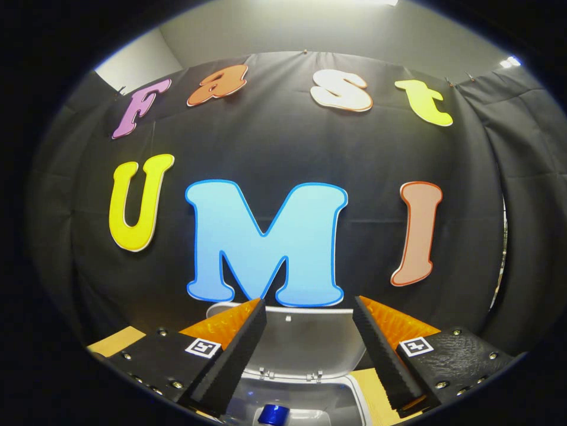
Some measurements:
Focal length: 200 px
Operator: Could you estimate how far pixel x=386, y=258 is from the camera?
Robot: The distance from the camera to pixel x=386, y=258 comes out to 36.3 cm.
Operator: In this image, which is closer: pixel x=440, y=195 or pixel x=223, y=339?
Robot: For pixel x=440, y=195 versus pixel x=223, y=339, closer to the camera is pixel x=223, y=339.
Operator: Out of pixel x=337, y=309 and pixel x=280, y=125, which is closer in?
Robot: In the depth comparison of pixel x=337, y=309 and pixel x=280, y=125, the closer one is pixel x=337, y=309.
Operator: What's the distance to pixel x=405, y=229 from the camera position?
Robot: Pixel x=405, y=229 is at a depth of 36.4 cm.
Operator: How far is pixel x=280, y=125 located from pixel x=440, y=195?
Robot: The 3D distance between pixel x=280, y=125 and pixel x=440, y=195 comes to 45.2 cm.
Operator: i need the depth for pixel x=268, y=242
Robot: Judging by eye, pixel x=268, y=242 is 35.6 cm from the camera.
